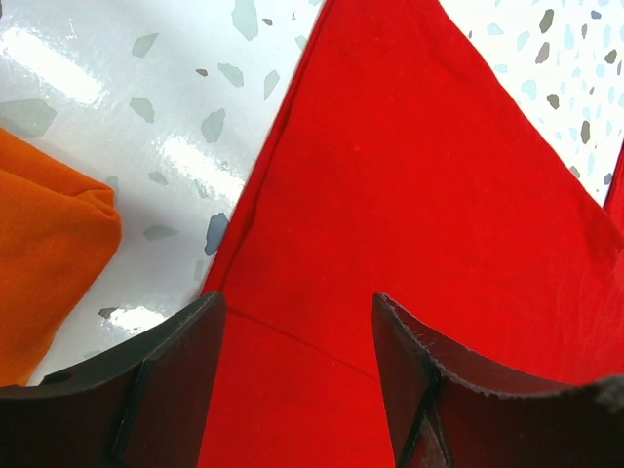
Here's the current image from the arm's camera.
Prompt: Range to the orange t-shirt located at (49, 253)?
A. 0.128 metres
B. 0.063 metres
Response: A

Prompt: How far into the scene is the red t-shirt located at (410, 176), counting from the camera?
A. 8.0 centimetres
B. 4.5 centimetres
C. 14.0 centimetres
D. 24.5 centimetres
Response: D

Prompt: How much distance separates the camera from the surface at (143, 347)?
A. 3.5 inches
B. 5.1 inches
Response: A

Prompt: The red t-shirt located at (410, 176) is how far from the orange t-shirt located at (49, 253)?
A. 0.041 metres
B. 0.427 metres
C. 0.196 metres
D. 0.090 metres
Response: C

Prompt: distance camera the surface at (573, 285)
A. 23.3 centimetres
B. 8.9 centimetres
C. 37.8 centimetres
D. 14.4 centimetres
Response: C

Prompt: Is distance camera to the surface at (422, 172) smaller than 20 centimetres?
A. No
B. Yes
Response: A

